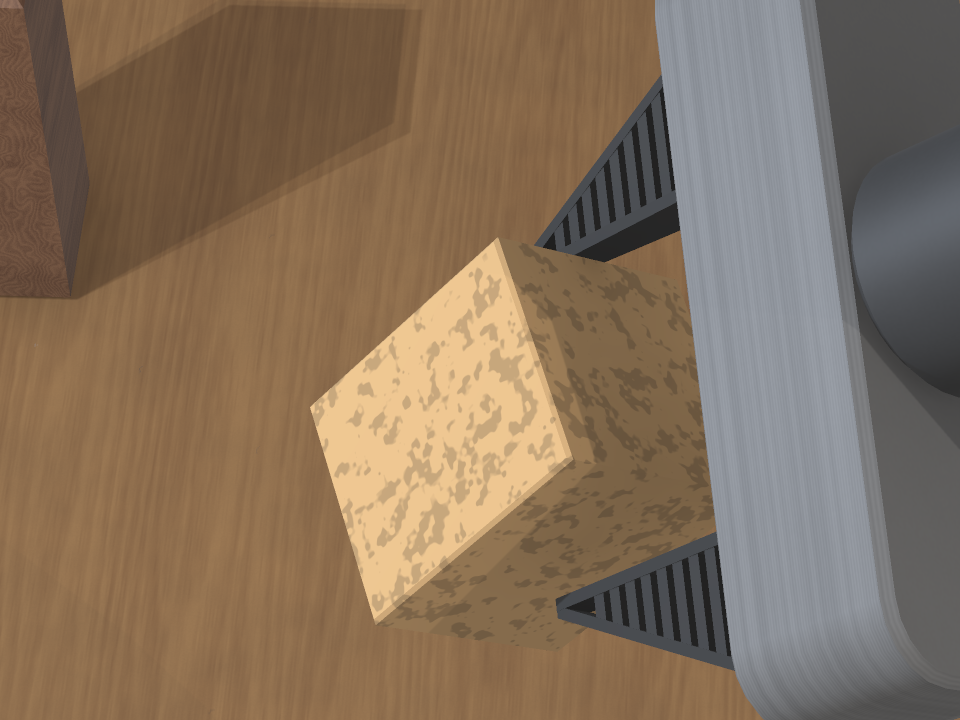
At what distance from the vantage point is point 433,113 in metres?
2.09

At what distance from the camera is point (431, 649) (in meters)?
1.86

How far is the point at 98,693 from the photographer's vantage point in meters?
1.85

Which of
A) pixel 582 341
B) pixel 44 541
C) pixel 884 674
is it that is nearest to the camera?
pixel 884 674

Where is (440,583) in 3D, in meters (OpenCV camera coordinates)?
(-0.008, 0.044, 0.766)

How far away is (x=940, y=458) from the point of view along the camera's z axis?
0.70 meters

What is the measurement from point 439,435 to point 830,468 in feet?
0.34

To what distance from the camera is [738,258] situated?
2.352ft

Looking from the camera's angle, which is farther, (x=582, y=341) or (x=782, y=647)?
(x=582, y=341)

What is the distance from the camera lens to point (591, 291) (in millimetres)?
775

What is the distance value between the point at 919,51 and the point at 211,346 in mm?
1275

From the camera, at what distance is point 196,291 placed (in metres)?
2.01

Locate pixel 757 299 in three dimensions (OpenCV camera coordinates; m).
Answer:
(0.050, -0.011, 0.712)

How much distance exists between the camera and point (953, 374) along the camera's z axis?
0.69m

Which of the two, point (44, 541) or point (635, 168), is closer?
point (635, 168)

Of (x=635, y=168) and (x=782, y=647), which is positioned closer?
(x=782, y=647)

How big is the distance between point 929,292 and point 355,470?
147 millimetres

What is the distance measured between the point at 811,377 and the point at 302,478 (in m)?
1.24

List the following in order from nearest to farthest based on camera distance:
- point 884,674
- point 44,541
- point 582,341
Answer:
1. point 884,674
2. point 582,341
3. point 44,541

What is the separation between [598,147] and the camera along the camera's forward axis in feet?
6.79

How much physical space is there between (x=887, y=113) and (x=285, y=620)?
1181mm

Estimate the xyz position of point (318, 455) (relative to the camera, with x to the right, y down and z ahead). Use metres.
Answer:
(-0.080, 0.047, 1.941)

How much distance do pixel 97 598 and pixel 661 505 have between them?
114.8 centimetres
